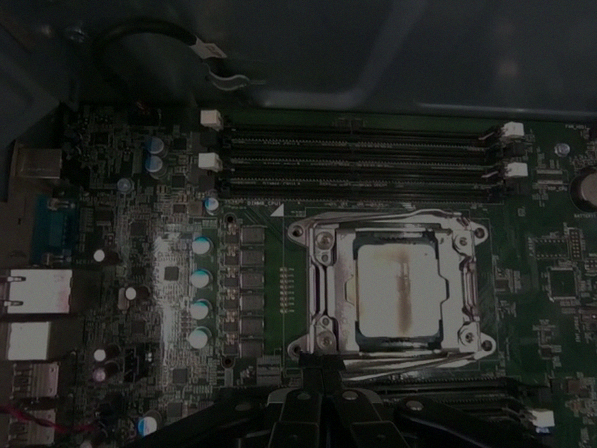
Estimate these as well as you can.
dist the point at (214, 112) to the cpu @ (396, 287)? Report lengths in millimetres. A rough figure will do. 118 millimetres.
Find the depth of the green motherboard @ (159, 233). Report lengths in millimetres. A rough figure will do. 176 millimetres.
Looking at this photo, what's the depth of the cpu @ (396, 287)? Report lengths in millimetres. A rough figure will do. 176 millimetres.
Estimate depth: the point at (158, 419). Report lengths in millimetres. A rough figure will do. 161 millimetres.
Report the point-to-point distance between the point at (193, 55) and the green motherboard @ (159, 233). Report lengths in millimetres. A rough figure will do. 81 millimetres.
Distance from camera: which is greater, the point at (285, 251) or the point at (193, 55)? The point at (285, 251).
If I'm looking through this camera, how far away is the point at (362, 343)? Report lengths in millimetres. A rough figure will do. 175 millimetres.
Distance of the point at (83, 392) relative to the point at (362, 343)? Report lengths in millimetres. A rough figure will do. 128 millimetres.
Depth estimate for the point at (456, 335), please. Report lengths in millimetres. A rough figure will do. 177 millimetres.
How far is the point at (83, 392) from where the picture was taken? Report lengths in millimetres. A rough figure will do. 163 millimetres.
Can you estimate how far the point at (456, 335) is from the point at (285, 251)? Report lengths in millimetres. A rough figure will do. 92 millimetres.
